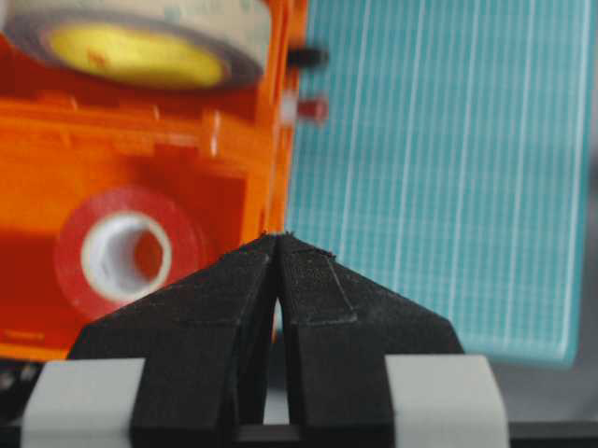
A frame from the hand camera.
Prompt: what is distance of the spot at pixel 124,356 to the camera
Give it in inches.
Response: approx. 3.6in

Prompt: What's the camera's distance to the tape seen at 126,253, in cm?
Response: approx. 28.6cm

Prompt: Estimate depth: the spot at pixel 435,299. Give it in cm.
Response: approx. 10.6cm

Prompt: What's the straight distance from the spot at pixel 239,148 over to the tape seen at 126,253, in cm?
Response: approx. 7.6cm

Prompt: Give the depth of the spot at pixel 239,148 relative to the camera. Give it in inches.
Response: approx. 10.5in

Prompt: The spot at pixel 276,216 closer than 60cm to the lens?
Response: yes

